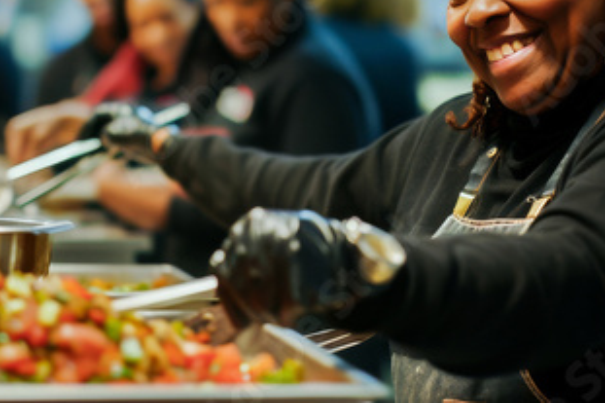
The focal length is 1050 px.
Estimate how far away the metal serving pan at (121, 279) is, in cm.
164.4
